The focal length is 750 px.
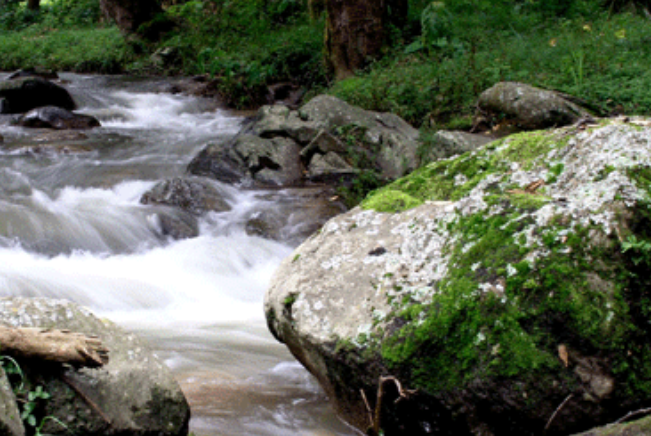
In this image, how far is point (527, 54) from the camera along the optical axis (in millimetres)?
10422

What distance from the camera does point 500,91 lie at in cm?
861

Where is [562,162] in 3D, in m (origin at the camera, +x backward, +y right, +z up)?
(-4.09, 1.24, 0.29)

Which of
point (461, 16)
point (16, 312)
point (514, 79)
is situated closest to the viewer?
point (16, 312)

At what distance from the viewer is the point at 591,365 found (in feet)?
11.3

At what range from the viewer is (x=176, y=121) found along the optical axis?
517 inches

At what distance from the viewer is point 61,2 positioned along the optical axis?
84.2 feet

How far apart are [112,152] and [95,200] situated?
2.47 metres

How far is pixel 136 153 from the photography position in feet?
35.8

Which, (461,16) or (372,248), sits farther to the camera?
(461,16)

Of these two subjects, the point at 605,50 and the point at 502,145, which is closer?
the point at 502,145

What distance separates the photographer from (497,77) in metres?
9.63

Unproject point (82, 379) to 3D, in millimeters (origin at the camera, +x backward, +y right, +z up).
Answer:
(-3213, -1056, -705)

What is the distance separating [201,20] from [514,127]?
1098cm

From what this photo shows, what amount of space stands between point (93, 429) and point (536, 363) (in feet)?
6.33

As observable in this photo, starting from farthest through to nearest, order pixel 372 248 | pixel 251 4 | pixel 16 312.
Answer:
pixel 251 4 > pixel 372 248 > pixel 16 312

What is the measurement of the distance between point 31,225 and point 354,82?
17.0 feet

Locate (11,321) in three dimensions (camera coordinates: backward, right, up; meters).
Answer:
(-3.30, -1.42, -0.47)

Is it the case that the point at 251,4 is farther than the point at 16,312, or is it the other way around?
the point at 251,4

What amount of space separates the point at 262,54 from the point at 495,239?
36.1 ft

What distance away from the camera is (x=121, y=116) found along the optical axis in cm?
1345

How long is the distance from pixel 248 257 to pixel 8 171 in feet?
13.7

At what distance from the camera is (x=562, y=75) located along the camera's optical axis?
9.28 m
